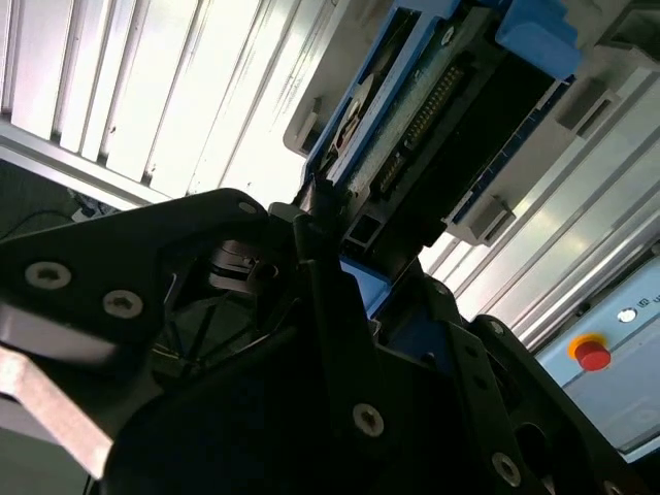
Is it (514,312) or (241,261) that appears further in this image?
(514,312)

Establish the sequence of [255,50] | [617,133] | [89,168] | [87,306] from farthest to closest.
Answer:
[89,168]
[617,133]
[255,50]
[87,306]

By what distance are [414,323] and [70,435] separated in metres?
0.09

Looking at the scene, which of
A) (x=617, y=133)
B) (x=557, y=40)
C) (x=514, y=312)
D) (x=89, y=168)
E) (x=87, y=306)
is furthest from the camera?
(x=514, y=312)

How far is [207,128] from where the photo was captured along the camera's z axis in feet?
1.12

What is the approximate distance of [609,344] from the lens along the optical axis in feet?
1.34

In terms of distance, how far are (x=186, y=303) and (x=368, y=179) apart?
0.06 m

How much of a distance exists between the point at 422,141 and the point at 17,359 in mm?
98

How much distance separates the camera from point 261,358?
0.07m

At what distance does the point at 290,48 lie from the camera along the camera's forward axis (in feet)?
1.01

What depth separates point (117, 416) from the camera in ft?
0.20

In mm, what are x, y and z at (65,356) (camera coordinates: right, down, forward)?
(-40, 17, 62)

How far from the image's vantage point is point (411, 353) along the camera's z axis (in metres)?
0.11

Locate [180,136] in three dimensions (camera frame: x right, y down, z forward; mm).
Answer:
(-125, -93, 347)

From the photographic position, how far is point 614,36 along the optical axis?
0.920 feet

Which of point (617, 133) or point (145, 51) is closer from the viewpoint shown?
point (145, 51)

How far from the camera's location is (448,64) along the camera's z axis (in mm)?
101

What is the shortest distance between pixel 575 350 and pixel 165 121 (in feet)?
1.46

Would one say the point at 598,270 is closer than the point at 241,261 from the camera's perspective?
No

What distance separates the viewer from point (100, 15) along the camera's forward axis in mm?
300

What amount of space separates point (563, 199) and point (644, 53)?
135 mm

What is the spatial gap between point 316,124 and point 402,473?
294 millimetres

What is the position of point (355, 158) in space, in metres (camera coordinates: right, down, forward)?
(0.009, -0.030, 0.140)
